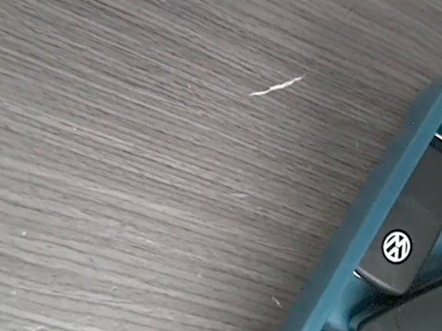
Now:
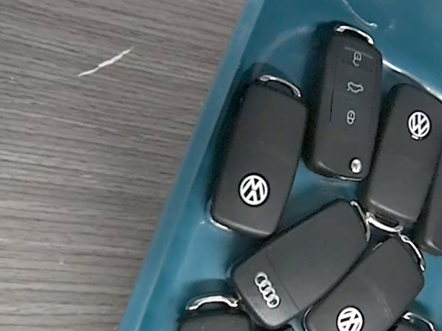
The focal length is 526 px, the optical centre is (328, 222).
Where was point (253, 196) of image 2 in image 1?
[394, 252]
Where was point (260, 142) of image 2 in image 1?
[412, 199]
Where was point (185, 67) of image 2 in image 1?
[349, 104]
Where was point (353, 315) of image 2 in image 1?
out of view
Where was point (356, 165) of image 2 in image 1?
out of view
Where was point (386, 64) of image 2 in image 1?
out of view
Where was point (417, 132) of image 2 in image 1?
out of view
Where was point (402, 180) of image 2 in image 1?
out of view
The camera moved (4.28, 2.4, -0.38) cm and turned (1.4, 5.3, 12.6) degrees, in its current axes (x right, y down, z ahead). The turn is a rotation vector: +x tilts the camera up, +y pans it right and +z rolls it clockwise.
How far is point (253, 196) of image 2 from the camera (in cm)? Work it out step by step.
Match in image 1: (394, 252)
Lens distortion: small
With the camera's turn undone = (394, 252) rotated by (-1.4, -5.3, -12.6) degrees = (352, 255)
Disparity in x = 352 - 253 = 99 px
Pixels from centre = 352 - 328 = 24 px
Depth = (focal length * move right - pixels from centre * move ahead) / disparity = (526 * 4.28 - 24 * (-0.38)) / 99 = (2251.28 - (-9.12)) / 99 = 2260.4 / 99 = 22.8 cm
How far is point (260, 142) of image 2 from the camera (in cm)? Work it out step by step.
Match in image 1: (412, 199)
Lens distortion: small, but non-square pixels can throw off triangulation
Depth by eye ≈ 22.4 cm
